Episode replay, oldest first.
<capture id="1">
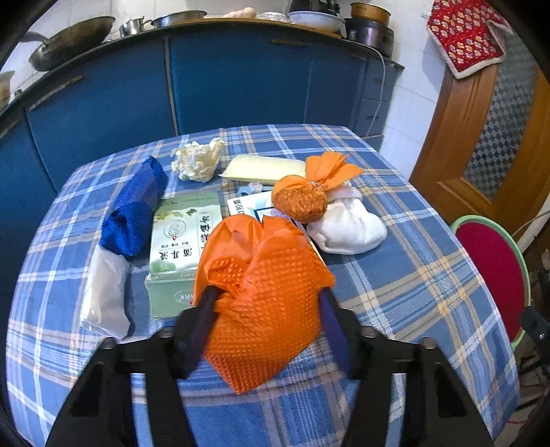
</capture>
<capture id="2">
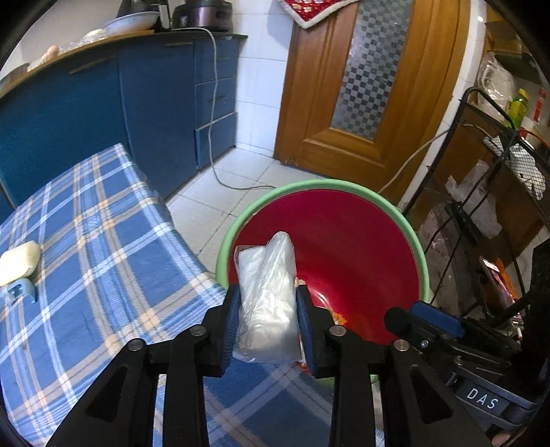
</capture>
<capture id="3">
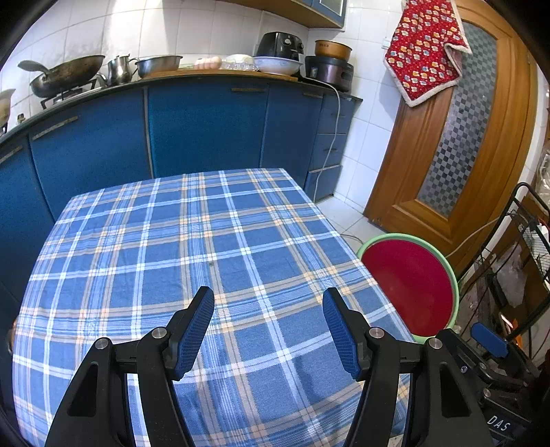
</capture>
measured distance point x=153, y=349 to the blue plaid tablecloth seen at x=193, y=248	23.6 cm
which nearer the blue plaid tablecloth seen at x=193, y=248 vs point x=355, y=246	the blue plaid tablecloth seen at x=193, y=248
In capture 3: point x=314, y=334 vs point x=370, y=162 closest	point x=314, y=334
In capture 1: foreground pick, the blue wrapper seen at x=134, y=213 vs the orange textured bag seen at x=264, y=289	the orange textured bag
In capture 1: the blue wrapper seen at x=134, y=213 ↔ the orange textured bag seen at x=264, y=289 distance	10.9 cm
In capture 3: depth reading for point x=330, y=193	152.3 cm
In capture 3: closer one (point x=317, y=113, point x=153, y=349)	point x=153, y=349
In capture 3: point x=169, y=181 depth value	42.7 cm
